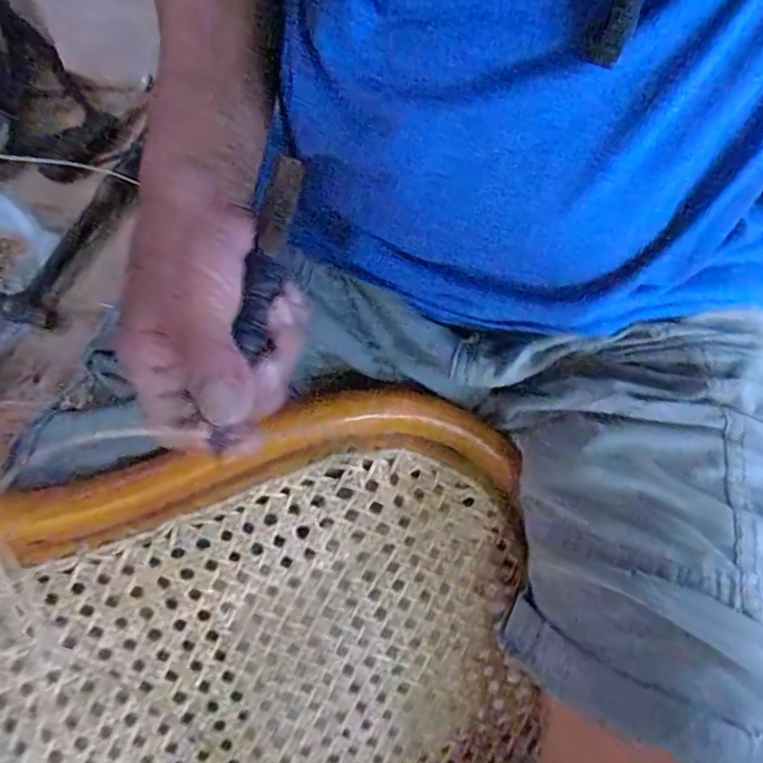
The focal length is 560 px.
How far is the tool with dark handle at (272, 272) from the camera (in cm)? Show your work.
Opposite edges: (288, 155), (249, 362)
Real span ≈ 10.6 cm
Apparent span = √((288 - 249)² + (362 - 155)²) = 211 px
Distance from the camera = focal length · real span / apparent span = 560 · 10.6 / 211 = 28.1 cm
